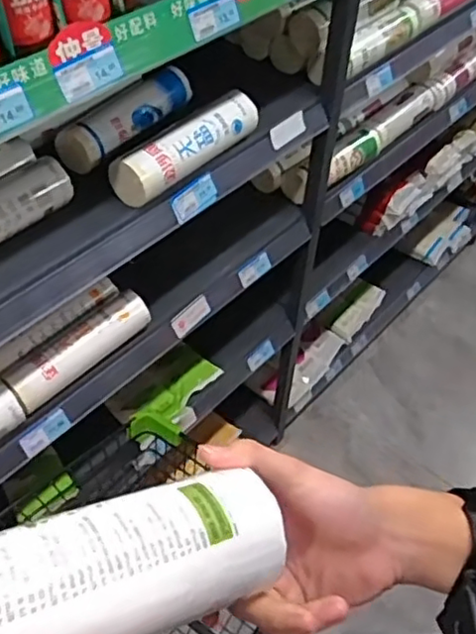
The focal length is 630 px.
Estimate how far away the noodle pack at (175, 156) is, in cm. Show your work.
Endpoints: (114, 193), (257, 108)
Physical span ≈ 23.5 cm
Span in the image = √((257 - 114)² + (193 - 108)²) = 166 px
Depth = focal length × physical span / span in the image = 630 × 23.5 / 166 = 89.2 cm
